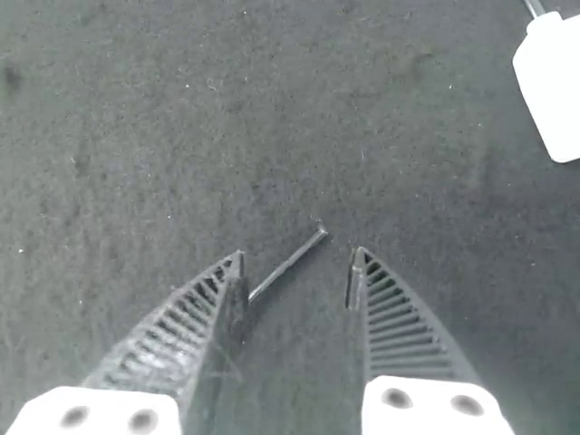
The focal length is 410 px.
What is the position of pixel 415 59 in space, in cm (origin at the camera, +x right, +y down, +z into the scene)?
(5.7, -6.6, 18.0)

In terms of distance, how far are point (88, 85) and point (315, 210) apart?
0.143 m

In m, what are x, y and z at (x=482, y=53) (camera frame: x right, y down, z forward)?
(0.083, -0.066, 0.173)

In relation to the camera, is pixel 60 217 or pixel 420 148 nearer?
pixel 420 148

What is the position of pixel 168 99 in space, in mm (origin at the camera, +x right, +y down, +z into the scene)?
(-59, -56, 207)

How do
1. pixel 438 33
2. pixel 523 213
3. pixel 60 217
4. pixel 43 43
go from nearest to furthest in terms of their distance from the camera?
pixel 523 213 < pixel 438 33 < pixel 60 217 < pixel 43 43

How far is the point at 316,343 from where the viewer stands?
16.4 centimetres

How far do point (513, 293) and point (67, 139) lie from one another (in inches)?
8.63

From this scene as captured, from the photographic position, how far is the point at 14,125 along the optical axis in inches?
8.98

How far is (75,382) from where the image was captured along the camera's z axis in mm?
187

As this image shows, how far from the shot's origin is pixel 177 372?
8.5cm

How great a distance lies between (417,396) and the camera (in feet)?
0.248

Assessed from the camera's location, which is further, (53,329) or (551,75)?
(53,329)

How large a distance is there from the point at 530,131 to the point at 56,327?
0.224m

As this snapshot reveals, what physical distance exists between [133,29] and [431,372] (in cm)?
21.9

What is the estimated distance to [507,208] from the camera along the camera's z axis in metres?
0.158

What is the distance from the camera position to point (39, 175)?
217 millimetres

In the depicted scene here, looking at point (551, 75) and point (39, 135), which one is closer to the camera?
point (551, 75)

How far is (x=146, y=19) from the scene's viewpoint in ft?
0.726

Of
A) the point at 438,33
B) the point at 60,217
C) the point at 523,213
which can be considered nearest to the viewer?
the point at 523,213

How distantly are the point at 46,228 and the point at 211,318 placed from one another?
15.0 centimetres

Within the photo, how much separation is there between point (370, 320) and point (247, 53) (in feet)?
0.491

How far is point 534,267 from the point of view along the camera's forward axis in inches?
5.96
